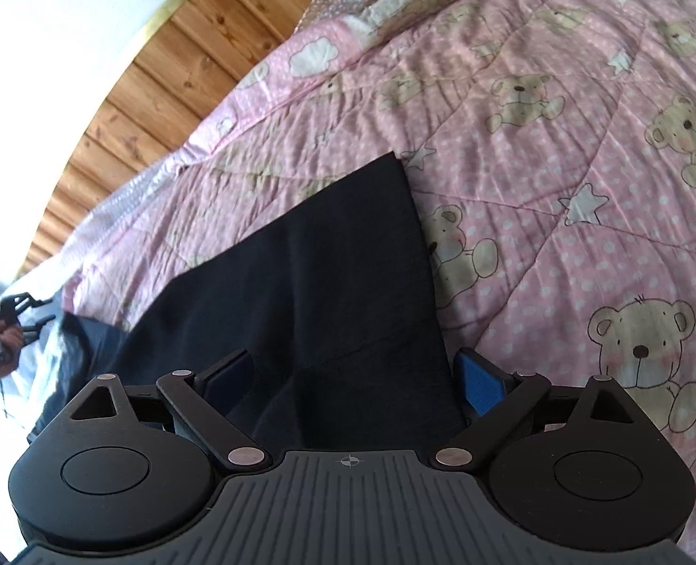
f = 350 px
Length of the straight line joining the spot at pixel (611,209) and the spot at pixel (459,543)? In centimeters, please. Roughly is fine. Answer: Approximately 15 centimeters
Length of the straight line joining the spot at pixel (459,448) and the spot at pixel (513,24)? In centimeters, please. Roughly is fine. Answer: Approximately 31 centimeters
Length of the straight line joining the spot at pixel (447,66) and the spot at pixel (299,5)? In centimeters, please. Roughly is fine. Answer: Approximately 24 centimeters
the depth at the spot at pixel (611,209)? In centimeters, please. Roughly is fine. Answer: Approximately 12 centimeters
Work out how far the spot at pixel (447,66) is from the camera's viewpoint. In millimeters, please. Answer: Approximately 233 millimeters
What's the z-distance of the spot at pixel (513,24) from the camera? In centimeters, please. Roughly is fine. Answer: Approximately 21 centimeters
